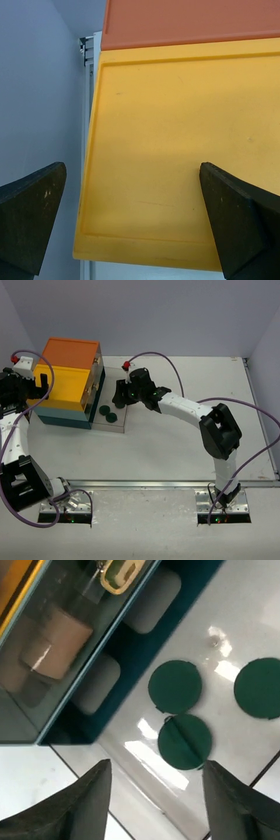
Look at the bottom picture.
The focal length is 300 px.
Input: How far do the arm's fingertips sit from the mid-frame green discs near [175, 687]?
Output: 154 mm
